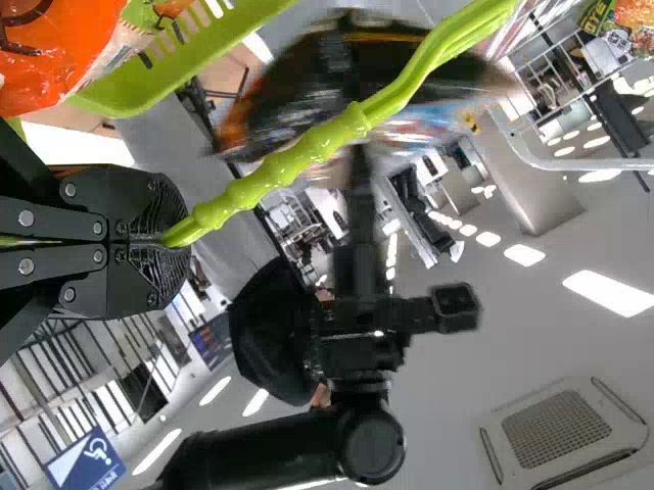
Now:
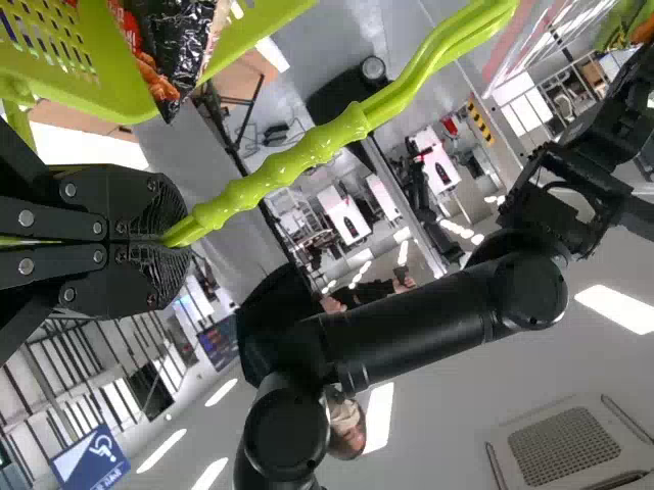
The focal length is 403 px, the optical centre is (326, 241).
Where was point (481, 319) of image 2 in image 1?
moved
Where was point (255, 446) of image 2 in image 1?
moved
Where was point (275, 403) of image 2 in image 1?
moved
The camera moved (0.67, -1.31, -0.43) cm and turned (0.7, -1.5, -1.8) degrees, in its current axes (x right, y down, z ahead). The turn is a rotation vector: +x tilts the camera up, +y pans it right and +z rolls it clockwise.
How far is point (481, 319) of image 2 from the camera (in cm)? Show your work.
Same point in image 1: it moved, so can't triangulate
Estimated depth ≈ 38.9 cm
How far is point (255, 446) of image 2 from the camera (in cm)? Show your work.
Same point in image 1: it moved, so can't triangulate
Estimated depth ≈ 35.6 cm
